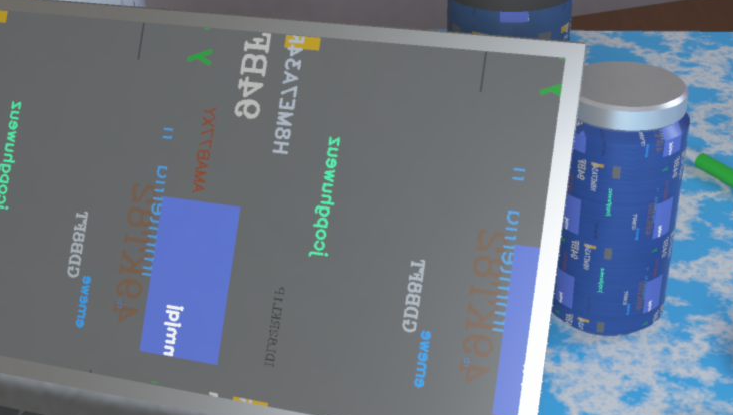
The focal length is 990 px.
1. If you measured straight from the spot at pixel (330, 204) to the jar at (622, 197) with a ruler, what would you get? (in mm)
About 163 mm.
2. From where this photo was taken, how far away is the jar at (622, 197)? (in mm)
It's about 552 mm away.
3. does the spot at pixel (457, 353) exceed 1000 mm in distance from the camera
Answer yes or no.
No.
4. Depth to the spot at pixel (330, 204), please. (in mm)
I'd estimate 531 mm.
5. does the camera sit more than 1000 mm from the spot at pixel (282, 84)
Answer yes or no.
No.
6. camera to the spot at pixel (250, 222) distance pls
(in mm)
543 mm from the camera.
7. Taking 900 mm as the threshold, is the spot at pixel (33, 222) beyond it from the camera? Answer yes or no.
No.
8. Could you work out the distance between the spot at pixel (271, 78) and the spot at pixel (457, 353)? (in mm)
That's roughly 179 mm.
